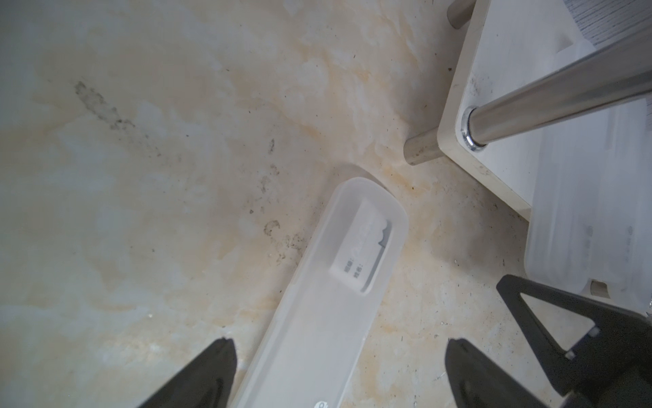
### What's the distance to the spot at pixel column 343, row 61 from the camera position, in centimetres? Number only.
21.4

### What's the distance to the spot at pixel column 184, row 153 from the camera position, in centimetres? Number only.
15.5

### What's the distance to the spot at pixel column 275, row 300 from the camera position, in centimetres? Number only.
18.0

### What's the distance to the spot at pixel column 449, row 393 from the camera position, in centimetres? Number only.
26.8

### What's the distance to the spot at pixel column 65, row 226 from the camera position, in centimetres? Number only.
12.8

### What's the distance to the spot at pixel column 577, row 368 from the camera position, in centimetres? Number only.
15.0

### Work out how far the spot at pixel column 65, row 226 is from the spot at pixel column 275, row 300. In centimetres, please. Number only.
13.0

